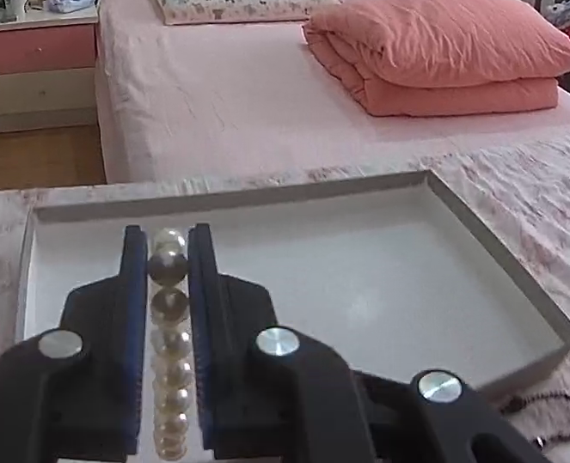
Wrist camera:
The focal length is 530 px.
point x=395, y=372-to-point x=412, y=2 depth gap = 1.03 metres.
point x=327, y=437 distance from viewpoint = 0.06 metres.
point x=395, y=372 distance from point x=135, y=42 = 1.47 metres.
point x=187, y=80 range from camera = 1.34 metres.
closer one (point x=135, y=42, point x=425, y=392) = Point x=425, y=392.
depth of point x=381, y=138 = 1.21 metres.
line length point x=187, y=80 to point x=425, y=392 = 1.36 metres.
